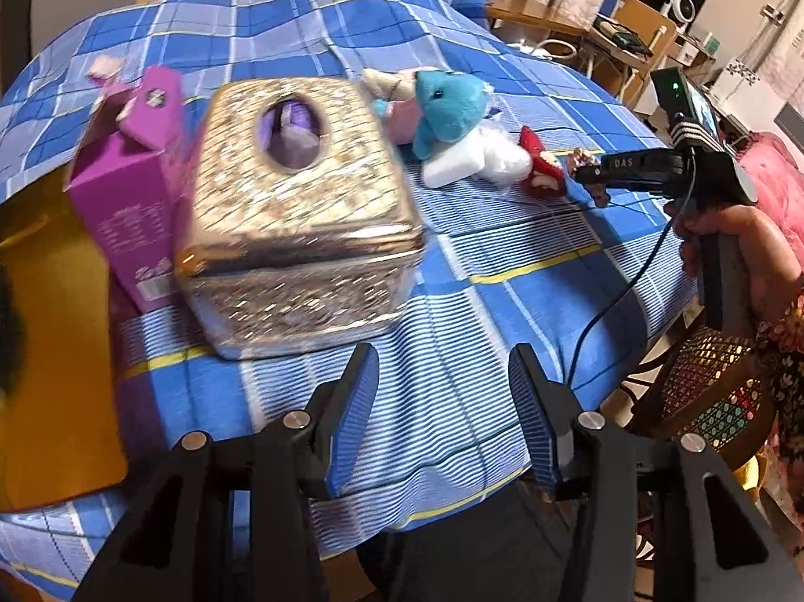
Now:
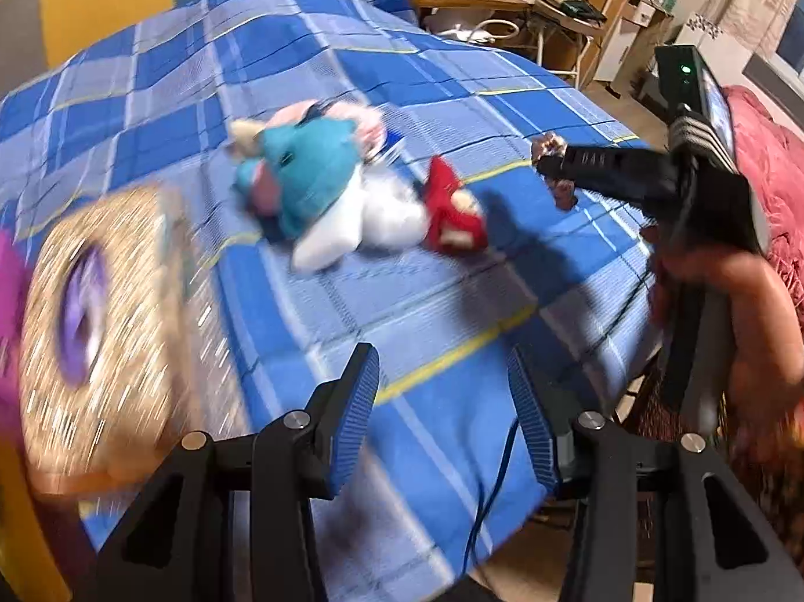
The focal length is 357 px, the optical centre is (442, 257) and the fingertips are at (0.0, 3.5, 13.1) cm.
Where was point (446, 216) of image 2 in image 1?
[537, 167]
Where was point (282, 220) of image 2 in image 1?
[414, 146]
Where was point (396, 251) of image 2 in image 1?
[501, 185]
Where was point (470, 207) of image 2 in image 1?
[558, 164]
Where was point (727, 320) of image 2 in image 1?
[738, 253]
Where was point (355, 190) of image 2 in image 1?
[476, 134]
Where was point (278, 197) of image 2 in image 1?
[416, 127]
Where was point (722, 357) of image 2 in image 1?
[741, 278]
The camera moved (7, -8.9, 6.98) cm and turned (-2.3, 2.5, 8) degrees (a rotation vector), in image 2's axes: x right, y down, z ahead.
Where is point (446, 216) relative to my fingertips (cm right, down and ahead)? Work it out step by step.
Same point in image 1: (537, 167)
Lens distortion: too large to triangulate
Estimated depth ≈ 28.1 cm
Right of the camera = (x − centre x) × depth ÷ focal length = (446 − 442) × 28.1 ÷ 357 = 0.3 cm
Down from the camera = (y − centre y) × depth ÷ focal length = (216 − 257) × 28.1 ÷ 357 = -3.2 cm
Offset = (right, down, depth) − fingertips = (0.3, -3.2, 28.1) − (0.0, 3.5, 13.1) = (0.3, -6.7, 15.0) cm
Would closing now pinch that exact spot? no
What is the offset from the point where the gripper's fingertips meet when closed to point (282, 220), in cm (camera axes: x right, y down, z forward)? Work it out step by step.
Same point in image 1: (414, 146)
Lens distortion: too large to triangulate
Estimated depth ≈ 25.6 cm
Right of the camera ≈ -12.4 cm
Down from the camera ≈ -2.8 cm
Offset = (right, down, depth) − fingertips = (-12.4, -2.8, 25.6) − (0.0, 3.5, 13.1) = (-12.4, -6.3, 12.5) cm
Would closing now pinch that exact spot? no
